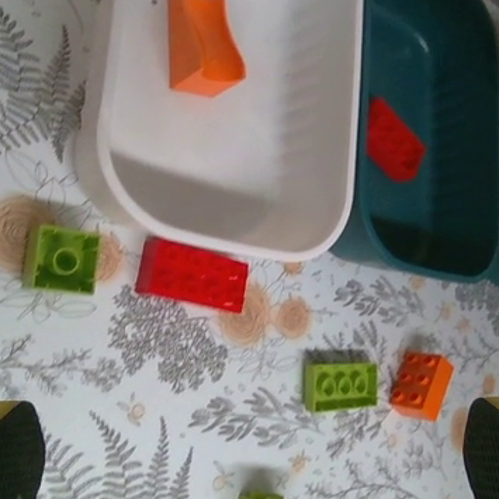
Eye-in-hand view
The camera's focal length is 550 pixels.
- In a mirrored copy of the camera image, which side of the green stud brick at x=61, y=257 would the orange sloped plastic brick at x=204, y=55 appear on: right or left?
- left
- Starting from the middle of the photo, should the arm slide left or right to touch the green stud brick at x=61, y=257?
- left
